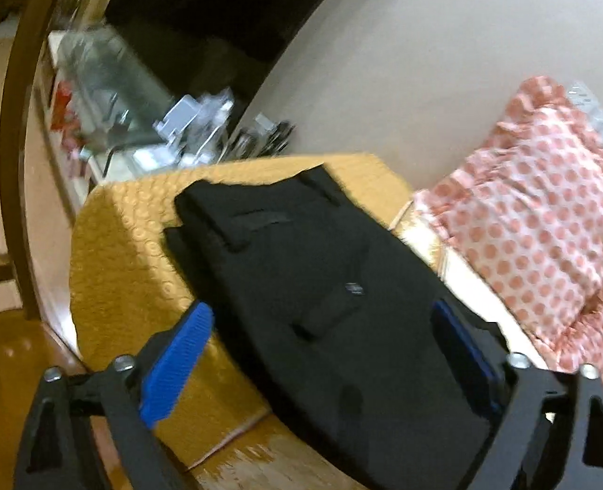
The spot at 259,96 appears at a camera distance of 76.5 cm.
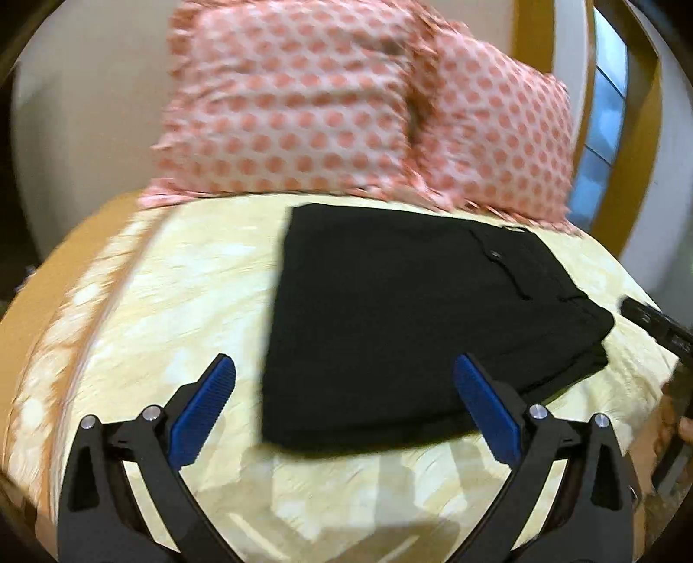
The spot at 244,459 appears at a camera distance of 11.5 cm.
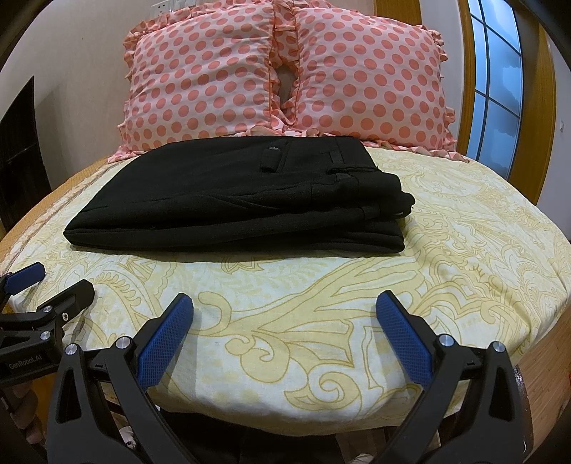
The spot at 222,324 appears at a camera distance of 10.3 cm.
